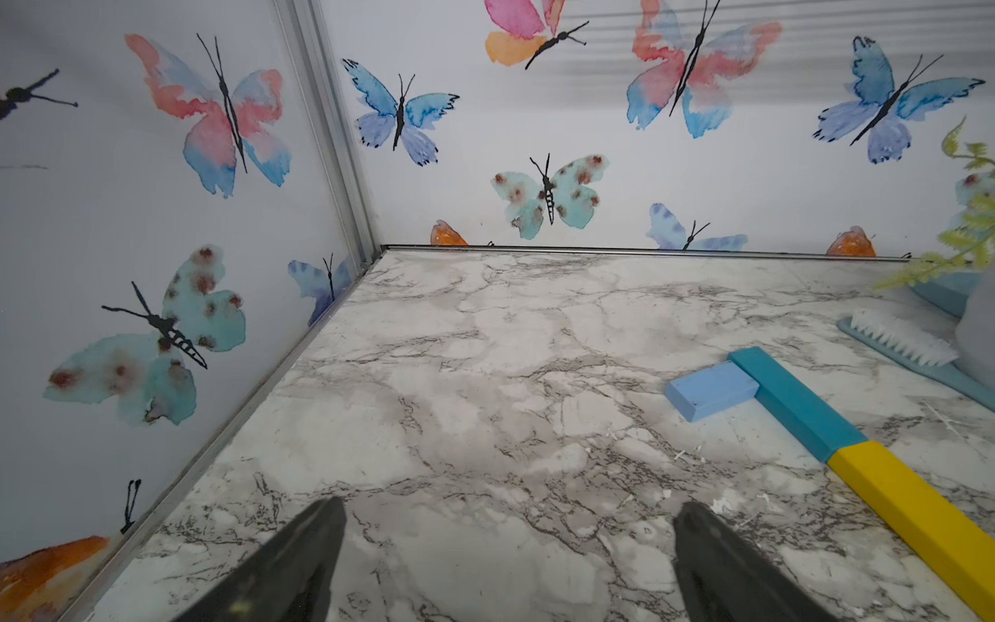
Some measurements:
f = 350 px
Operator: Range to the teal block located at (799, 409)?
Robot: About 0.246 m
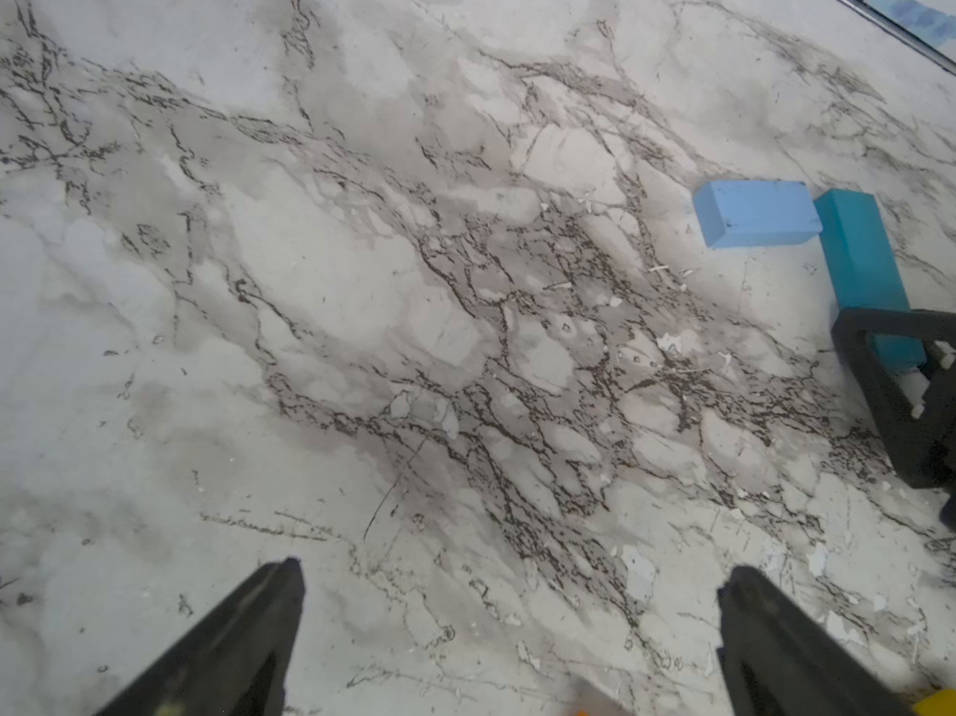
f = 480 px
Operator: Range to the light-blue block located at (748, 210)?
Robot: About 0.237 m
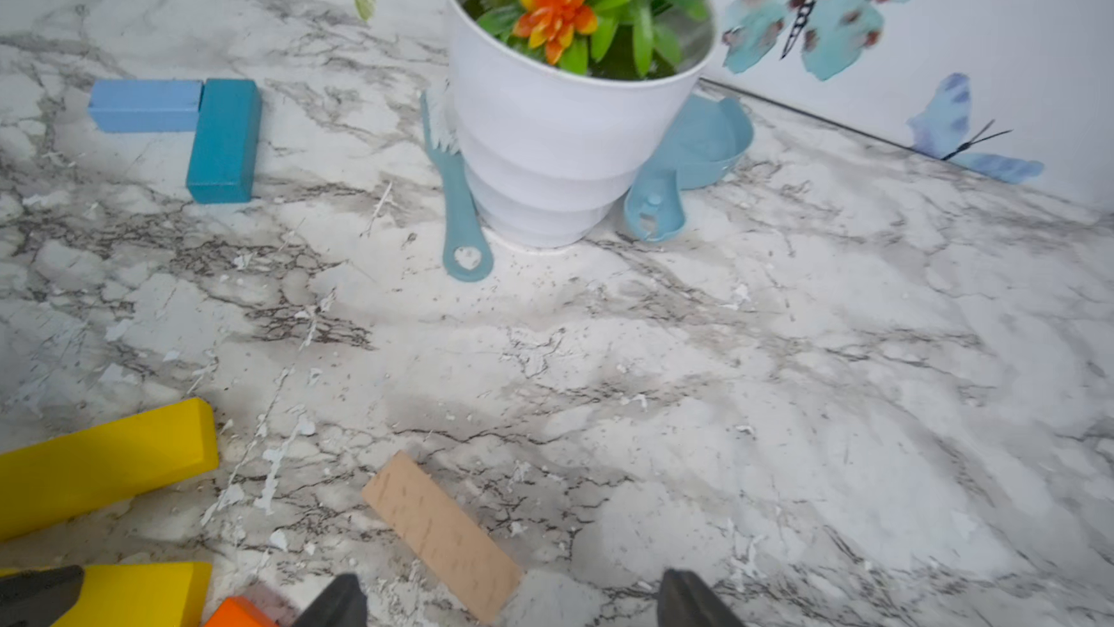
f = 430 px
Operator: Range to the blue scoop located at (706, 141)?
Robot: About 0.342 m
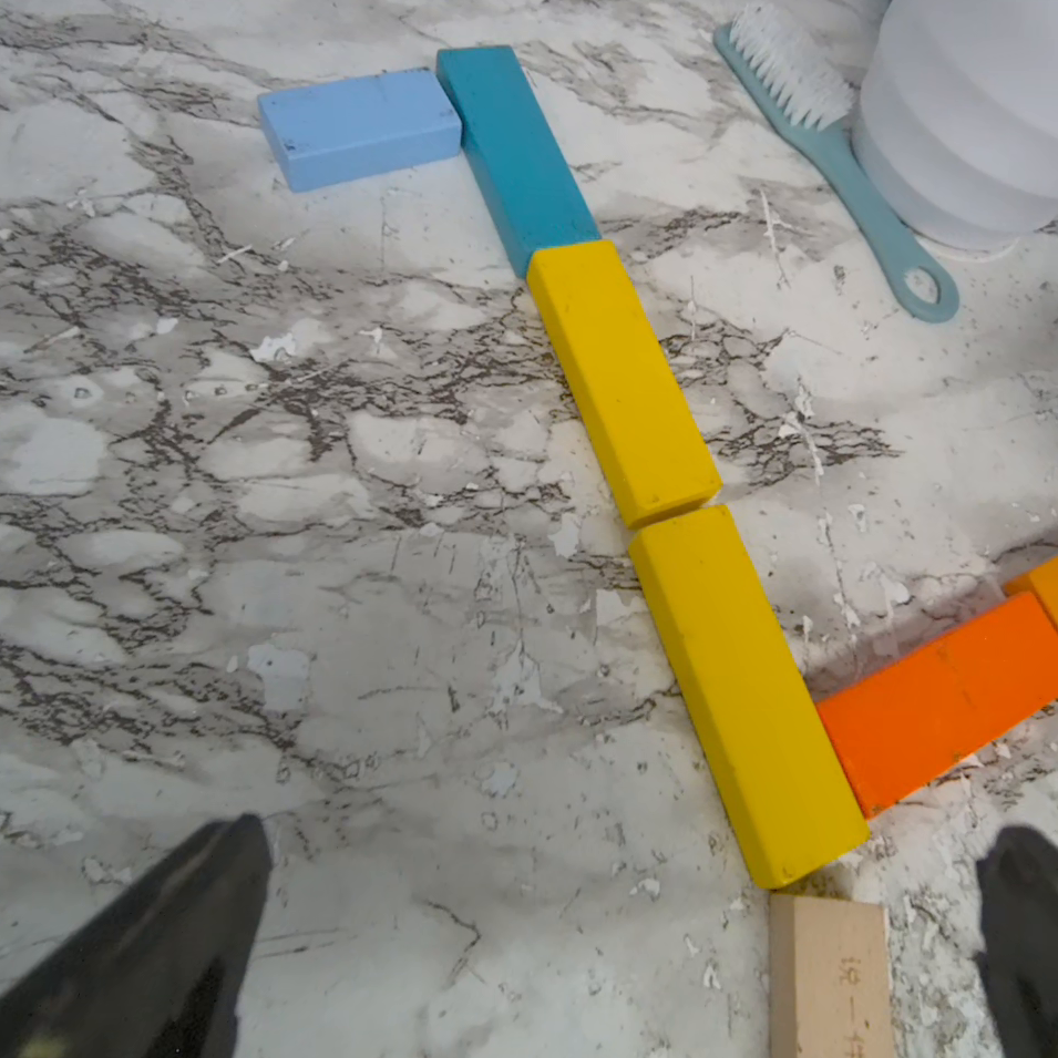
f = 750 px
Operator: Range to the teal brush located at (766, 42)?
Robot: About 0.330 m
